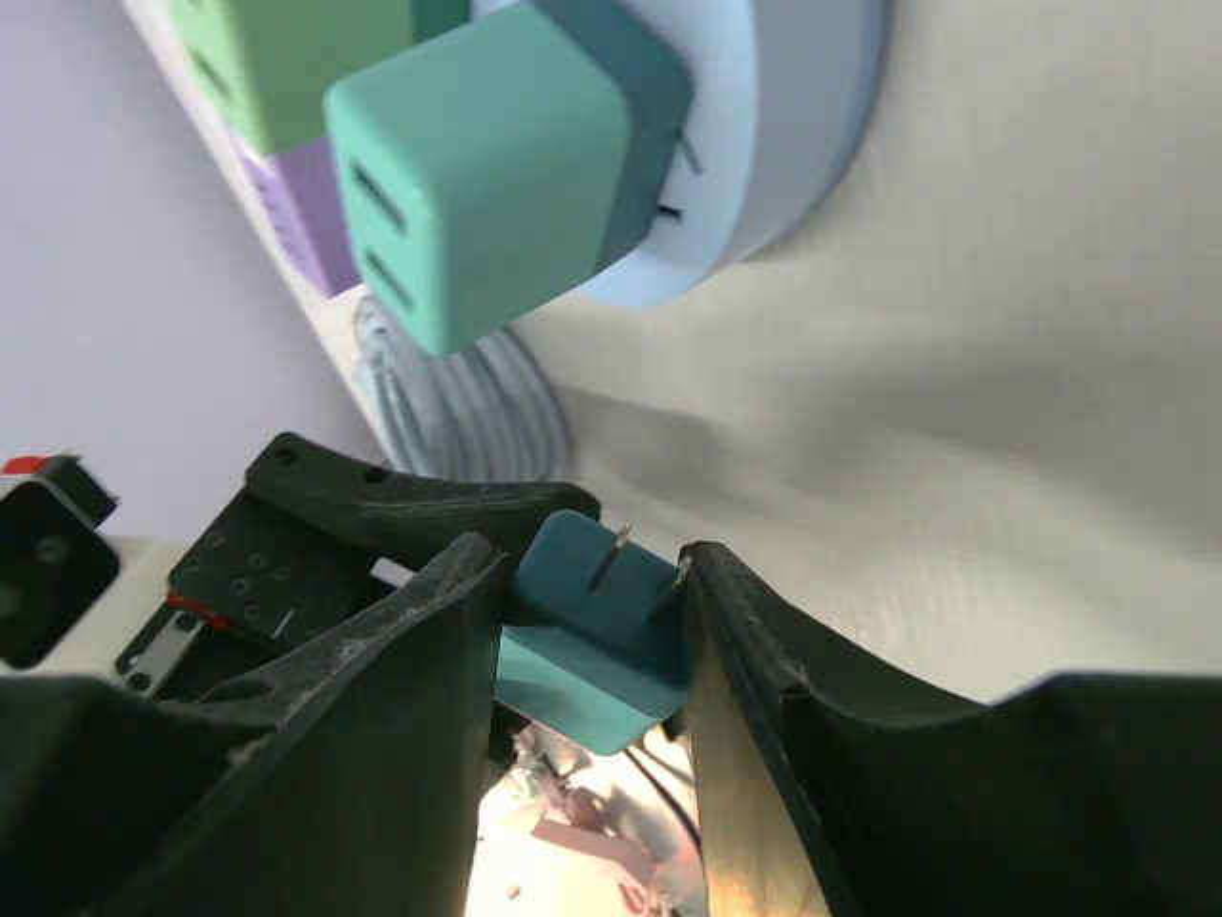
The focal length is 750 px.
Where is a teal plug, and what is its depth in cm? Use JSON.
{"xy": [506, 148], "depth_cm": 9.3}
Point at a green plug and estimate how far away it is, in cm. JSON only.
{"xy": [264, 56], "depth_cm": 11.3}
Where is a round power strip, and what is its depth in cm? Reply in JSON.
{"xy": [787, 71], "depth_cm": 9.9}
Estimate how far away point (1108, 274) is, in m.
0.10
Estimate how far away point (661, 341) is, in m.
0.20
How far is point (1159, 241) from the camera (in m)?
0.10
